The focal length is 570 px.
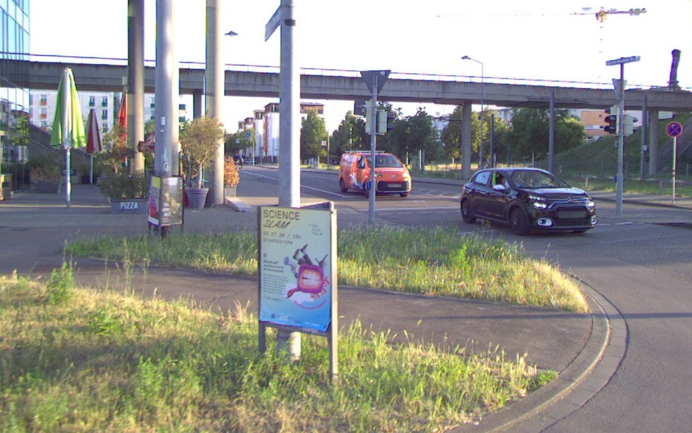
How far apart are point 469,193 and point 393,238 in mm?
5001

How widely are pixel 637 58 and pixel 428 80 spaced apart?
25360 millimetres

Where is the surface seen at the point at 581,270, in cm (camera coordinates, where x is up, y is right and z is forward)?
(-75, 341, 856)

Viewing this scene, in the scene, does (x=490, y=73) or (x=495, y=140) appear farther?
(x=495, y=140)

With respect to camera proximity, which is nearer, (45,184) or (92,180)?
(45,184)

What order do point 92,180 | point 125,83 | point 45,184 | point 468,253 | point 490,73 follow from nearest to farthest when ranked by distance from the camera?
point 468,253, point 125,83, point 45,184, point 92,180, point 490,73

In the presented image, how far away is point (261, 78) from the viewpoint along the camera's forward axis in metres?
37.4

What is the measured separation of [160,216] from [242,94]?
103 feet

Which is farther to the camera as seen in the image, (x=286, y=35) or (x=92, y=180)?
(x=92, y=180)

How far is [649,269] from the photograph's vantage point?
8.60 meters

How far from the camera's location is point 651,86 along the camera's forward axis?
47567 mm

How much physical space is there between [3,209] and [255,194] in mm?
8972

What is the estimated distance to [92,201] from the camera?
2043 centimetres

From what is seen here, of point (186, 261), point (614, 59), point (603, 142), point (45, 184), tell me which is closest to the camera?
point (186, 261)

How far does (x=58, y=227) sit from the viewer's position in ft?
39.3

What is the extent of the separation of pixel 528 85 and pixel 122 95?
31675 millimetres

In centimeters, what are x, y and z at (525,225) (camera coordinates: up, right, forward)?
(-17, 391, 1271)

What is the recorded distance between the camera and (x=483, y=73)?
40512mm

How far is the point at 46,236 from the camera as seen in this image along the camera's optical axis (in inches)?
422

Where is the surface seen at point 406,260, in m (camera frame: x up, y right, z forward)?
(-0.64, 0.92, 8.86)

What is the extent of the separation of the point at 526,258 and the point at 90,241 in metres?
7.41

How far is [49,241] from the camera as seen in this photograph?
10.2 m

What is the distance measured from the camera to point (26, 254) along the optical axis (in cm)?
888
